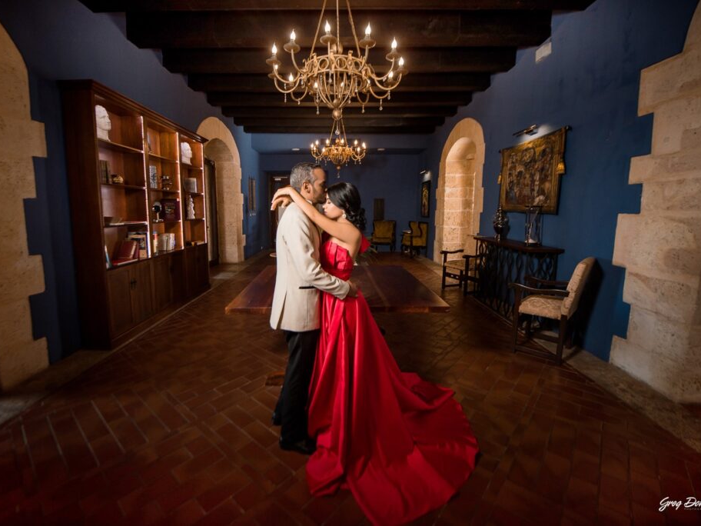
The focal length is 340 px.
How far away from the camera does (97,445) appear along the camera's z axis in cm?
184

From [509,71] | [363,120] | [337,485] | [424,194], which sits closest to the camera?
[337,485]

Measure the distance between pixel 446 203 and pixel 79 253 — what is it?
6863 mm

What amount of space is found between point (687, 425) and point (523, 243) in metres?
2.49

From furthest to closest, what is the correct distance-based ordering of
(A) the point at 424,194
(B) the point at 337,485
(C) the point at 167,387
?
1. (A) the point at 424,194
2. (C) the point at 167,387
3. (B) the point at 337,485

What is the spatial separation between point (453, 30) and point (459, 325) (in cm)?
340

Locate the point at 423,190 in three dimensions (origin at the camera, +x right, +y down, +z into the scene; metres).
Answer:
(2.10, -2.13, 9.94)

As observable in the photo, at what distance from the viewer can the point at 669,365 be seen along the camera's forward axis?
247 centimetres

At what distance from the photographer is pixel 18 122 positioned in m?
2.43

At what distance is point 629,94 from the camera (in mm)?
2857

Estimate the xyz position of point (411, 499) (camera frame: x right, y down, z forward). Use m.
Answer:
(0.27, 1.06, 1.52)

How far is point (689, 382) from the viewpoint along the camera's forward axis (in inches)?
94.9

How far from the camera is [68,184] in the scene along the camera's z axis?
2.91 metres

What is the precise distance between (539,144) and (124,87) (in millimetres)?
4848

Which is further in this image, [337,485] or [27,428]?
[27,428]

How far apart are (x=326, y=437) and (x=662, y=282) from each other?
264 cm

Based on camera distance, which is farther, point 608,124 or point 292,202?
point 608,124

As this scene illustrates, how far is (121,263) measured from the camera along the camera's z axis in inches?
131

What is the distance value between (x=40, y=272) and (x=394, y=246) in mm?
9083

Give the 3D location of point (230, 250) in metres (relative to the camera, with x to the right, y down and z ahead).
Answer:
(-2.91, -0.31, 8.02)

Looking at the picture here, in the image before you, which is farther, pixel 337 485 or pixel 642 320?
pixel 642 320

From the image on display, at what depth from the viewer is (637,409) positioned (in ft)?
7.66

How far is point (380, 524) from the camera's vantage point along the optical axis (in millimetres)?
1410
